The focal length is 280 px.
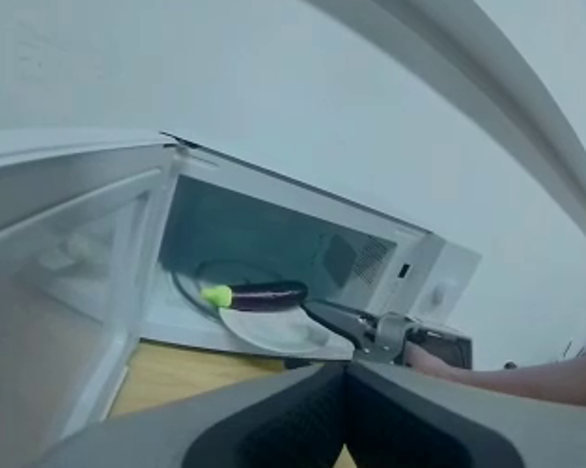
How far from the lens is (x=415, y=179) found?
69.1cm

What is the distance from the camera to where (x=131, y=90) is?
48.4 cm

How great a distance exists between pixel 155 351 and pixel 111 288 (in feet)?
0.49

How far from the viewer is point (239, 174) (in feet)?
0.92

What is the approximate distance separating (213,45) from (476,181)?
31.32 inches

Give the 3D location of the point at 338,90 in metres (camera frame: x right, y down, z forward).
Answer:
(0.093, -0.316, 0.570)

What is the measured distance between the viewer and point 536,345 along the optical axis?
131.0 cm

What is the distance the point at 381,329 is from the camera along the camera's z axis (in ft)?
0.85

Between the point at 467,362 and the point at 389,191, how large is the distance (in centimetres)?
51.7

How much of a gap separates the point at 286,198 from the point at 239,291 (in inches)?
6.36

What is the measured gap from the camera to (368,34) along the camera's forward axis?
53.6cm

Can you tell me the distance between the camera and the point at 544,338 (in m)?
1.31

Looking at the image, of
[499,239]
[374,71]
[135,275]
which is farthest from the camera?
[499,239]

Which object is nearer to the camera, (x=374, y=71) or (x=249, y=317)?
(x=249, y=317)

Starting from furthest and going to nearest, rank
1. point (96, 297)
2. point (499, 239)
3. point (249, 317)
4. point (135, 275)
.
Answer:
1. point (499, 239)
2. point (249, 317)
3. point (135, 275)
4. point (96, 297)

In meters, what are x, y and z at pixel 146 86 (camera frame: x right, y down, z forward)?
(-0.288, -0.277, 0.488)

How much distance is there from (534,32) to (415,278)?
2.348ft

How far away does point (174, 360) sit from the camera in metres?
0.34

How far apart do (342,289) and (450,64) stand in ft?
2.13

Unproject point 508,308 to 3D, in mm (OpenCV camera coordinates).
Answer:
(975, 354, 1038)

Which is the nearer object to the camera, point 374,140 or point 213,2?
point 213,2

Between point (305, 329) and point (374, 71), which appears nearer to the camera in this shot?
point (305, 329)

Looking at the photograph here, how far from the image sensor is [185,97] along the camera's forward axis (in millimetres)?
512
